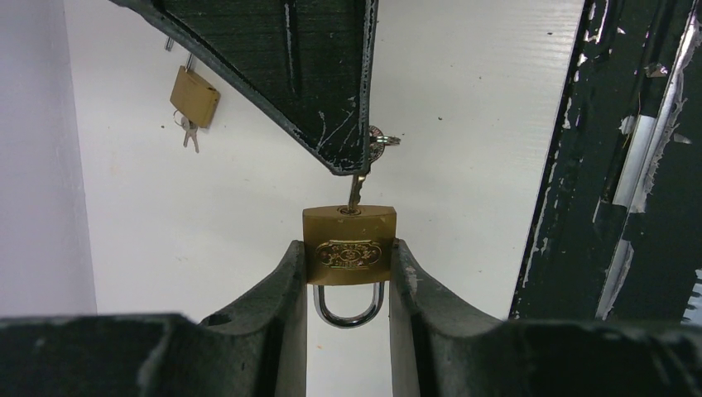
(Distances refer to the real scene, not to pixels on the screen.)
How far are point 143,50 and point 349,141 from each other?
1.652 feet

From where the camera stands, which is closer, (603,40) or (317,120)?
(317,120)

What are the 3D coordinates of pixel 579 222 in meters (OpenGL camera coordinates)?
(0.187, -0.019, -0.297)

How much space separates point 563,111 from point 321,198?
0.819 feet

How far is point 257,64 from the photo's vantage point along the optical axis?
0.105 metres

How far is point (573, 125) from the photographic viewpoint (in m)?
0.286

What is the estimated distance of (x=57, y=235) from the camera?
2.064 ft

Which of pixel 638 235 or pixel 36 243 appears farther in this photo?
pixel 36 243

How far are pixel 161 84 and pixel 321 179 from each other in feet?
0.907

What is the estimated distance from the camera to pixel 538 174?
0.305 m

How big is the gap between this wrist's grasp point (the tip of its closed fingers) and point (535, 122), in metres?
0.229

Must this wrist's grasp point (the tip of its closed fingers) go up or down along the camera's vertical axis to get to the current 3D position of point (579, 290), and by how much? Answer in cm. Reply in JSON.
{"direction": "down", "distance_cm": 6.0}

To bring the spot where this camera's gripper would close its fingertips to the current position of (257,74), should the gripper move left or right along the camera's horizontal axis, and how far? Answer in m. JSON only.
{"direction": "left", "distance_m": 0.028}

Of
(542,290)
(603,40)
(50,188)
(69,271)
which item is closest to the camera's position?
(603,40)

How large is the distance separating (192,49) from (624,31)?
0.302 metres

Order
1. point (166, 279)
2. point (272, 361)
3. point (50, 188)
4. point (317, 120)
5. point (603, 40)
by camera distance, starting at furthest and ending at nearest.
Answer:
point (50, 188)
point (166, 279)
point (603, 40)
point (317, 120)
point (272, 361)

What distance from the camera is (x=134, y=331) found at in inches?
1.28

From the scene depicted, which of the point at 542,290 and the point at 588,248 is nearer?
the point at 588,248

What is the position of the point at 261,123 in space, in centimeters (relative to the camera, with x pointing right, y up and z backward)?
(-11.3, 9.1, -42.5)

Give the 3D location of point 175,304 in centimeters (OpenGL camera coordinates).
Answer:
(-29.3, -17.0, -57.4)

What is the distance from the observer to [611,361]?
1.21 inches

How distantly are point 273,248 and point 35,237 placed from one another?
0.465 m

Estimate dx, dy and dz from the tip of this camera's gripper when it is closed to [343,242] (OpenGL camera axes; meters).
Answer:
(-0.003, 0.002, 0.011)

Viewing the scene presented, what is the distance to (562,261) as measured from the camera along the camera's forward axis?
0.308 metres

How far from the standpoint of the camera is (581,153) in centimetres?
28.7

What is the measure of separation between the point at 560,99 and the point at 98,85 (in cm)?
63.2

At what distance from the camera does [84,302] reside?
2.267 feet
